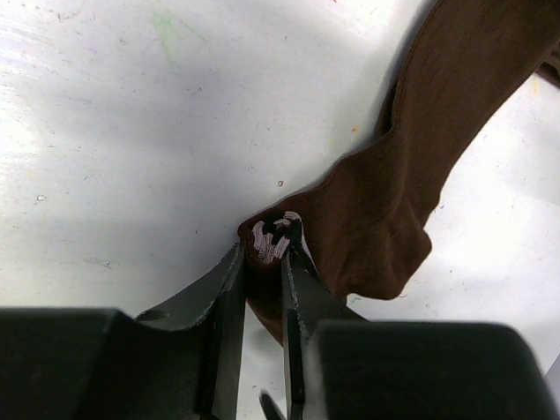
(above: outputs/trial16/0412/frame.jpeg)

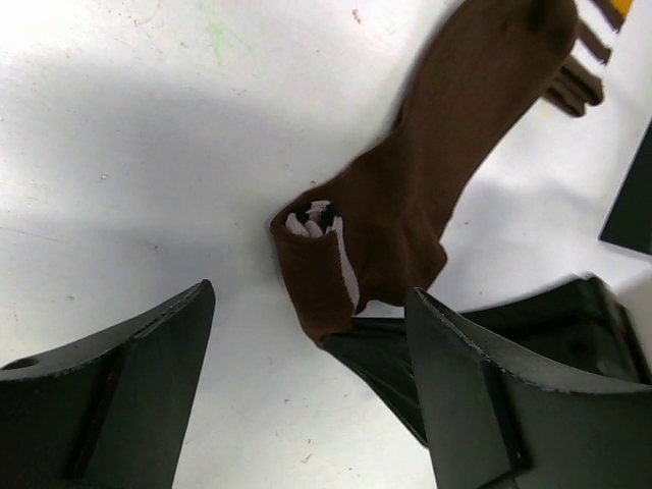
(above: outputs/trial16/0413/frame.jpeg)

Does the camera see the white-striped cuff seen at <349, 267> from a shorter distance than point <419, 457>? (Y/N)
Y.
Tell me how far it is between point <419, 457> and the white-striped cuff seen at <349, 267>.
227 mm.
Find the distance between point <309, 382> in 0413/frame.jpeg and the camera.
235 mm.
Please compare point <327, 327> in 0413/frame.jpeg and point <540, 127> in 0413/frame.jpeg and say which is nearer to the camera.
Point <327, 327> in 0413/frame.jpeg.
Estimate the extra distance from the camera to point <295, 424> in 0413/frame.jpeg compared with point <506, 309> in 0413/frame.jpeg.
56 mm.
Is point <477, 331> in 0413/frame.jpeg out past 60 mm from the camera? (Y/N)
Y.
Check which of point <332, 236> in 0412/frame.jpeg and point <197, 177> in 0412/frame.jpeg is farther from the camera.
Point <332, 236> in 0412/frame.jpeg.
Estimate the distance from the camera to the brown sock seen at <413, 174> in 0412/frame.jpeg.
186 mm.
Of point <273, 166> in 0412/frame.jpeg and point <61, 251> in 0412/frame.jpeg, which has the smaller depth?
Point <61, 251> in 0412/frame.jpeg.
